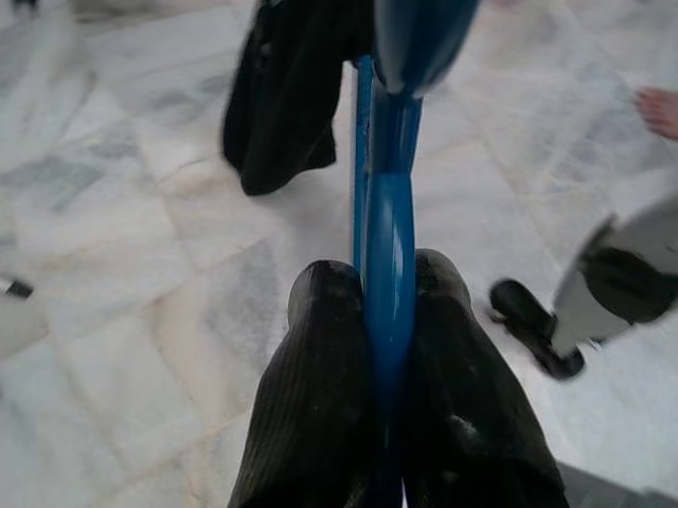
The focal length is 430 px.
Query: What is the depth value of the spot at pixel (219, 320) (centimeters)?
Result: 74.3 centimeters.
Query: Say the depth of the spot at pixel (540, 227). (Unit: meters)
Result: 0.792 meters.
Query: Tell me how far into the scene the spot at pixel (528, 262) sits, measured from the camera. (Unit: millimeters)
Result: 769 millimeters.
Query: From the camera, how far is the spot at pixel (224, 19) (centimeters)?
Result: 88.2 centimeters.
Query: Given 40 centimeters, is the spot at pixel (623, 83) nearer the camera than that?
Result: No.
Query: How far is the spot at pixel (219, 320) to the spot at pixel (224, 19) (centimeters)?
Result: 61.2 centimeters.
